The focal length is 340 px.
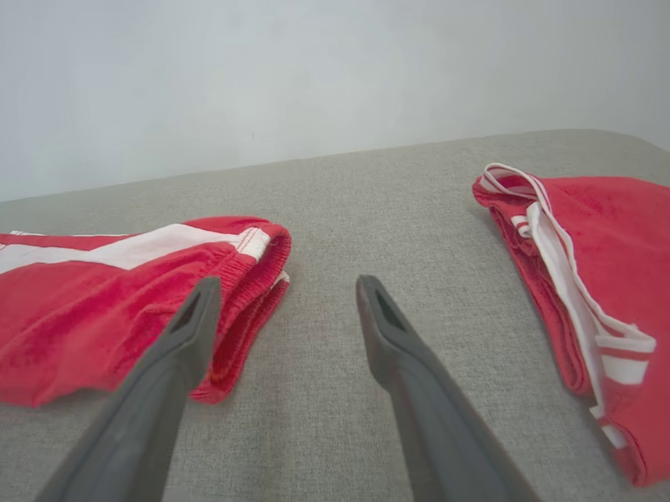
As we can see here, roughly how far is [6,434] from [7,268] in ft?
0.498

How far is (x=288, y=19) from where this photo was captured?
18.53 inches

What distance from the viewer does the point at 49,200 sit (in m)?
0.390

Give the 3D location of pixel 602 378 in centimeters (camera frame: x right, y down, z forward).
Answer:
(11.2, 5.4, 14.7)

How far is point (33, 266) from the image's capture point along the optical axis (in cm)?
21.2

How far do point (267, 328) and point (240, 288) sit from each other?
3.7 cm

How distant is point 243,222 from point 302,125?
375 mm

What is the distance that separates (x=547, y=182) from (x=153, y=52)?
52.1cm

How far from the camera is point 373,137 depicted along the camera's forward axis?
0.565m

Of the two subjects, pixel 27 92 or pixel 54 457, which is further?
pixel 27 92

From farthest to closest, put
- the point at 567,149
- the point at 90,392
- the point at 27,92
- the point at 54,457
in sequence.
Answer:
the point at 27,92, the point at 567,149, the point at 90,392, the point at 54,457

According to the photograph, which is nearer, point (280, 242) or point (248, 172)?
point (280, 242)

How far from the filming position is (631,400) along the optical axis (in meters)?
0.136

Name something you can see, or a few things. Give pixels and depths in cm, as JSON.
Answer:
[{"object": "pale wall", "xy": [203, 84], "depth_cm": 50.6}, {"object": "striped garment", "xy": [84, 306], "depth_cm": 17.5}]

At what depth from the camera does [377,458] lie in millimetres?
146

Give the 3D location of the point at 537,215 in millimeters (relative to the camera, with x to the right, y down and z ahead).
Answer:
(116, -20, 210)

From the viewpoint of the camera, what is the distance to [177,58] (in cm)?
48.4

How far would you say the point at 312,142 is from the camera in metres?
0.565
